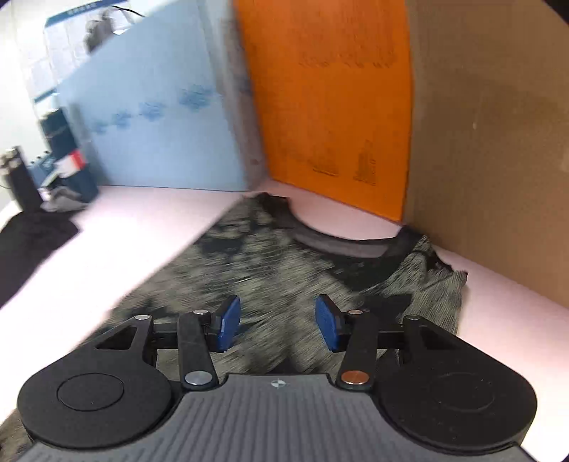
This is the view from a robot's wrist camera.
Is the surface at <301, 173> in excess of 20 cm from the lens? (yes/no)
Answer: Yes.
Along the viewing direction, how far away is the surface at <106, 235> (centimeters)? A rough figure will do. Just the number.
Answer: 31
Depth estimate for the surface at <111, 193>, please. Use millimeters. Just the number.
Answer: 424
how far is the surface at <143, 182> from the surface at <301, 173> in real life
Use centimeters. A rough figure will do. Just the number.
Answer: 29
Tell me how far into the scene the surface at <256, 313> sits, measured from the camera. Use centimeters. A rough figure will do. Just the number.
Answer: 17
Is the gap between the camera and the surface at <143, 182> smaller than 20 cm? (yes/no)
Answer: No.
